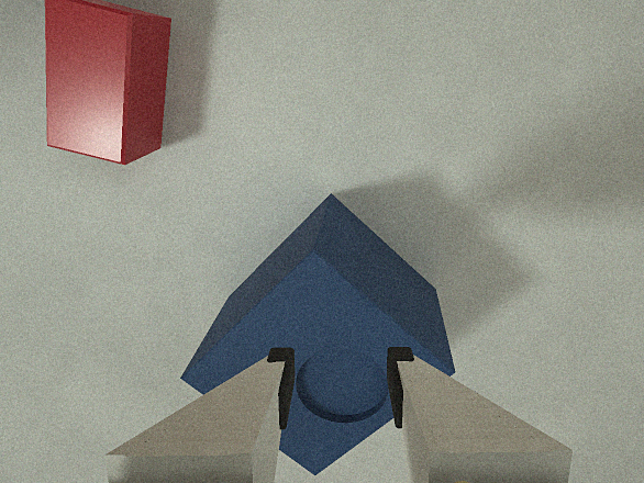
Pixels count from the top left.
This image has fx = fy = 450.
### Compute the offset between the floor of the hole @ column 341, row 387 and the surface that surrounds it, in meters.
0.004

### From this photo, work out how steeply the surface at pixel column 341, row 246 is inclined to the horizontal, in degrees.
90

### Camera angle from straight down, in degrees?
25

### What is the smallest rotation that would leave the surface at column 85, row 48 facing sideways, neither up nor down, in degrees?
90

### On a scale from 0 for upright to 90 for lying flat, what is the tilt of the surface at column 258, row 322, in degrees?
90

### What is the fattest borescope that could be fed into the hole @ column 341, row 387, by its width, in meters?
0.033

